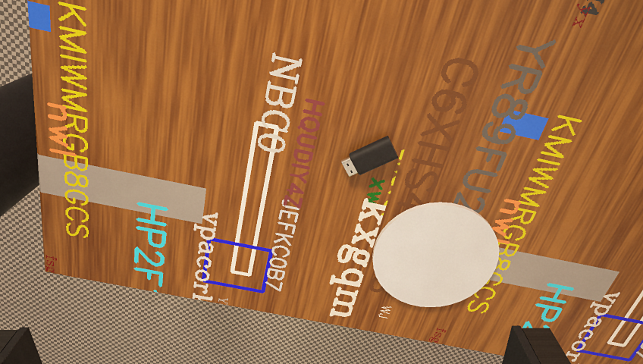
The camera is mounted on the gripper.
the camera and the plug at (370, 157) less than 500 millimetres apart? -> yes
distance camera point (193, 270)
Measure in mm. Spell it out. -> three hundred fifty-six millimetres
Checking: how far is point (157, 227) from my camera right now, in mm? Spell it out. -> three hundred thirty-nine millimetres
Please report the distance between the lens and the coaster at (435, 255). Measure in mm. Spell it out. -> three hundred thirty-nine millimetres
